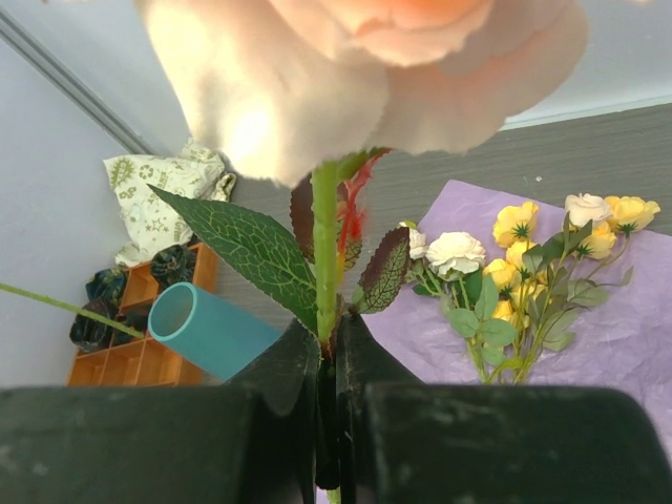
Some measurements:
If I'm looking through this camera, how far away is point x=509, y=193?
64.2cm
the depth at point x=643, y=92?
62.4cm
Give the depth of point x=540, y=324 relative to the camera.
49.8cm
